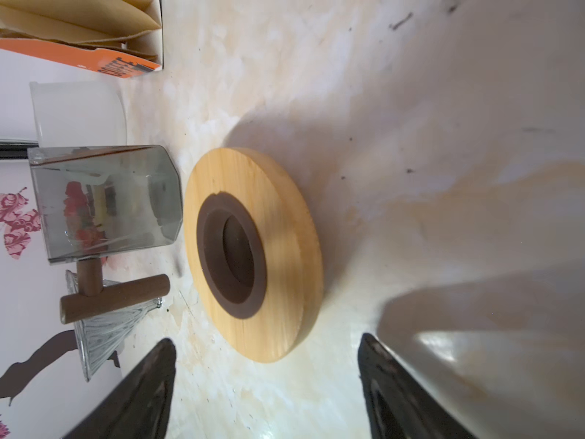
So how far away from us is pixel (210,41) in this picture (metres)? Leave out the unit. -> 0.145
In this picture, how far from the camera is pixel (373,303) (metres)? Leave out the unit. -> 0.104
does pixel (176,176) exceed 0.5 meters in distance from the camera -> no
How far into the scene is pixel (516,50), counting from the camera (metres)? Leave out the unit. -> 0.066
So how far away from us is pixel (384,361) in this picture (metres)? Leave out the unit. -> 0.082
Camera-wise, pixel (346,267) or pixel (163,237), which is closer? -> pixel (346,267)
